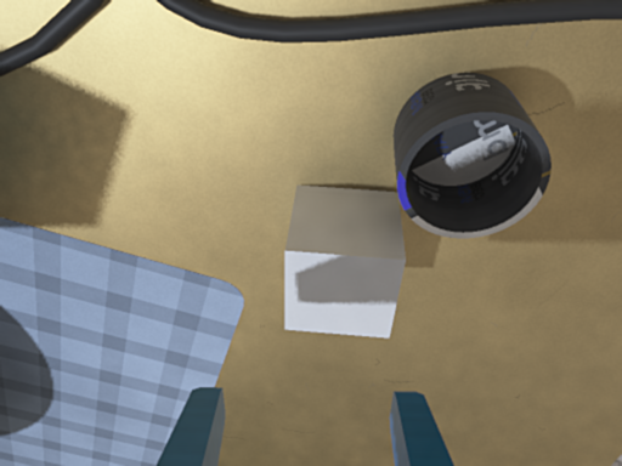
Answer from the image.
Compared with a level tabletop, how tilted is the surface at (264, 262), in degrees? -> 0 degrees
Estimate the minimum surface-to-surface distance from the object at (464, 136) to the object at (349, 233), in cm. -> 0.7 cm
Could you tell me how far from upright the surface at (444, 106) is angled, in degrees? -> 1 degree
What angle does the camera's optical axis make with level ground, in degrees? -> 51 degrees
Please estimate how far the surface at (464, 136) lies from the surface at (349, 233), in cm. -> 4.2 cm
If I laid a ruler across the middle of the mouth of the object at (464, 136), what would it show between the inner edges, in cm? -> 3.2 cm
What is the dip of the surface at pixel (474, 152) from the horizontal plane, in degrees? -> 0 degrees
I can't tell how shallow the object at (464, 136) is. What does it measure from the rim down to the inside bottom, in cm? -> 2.2 cm
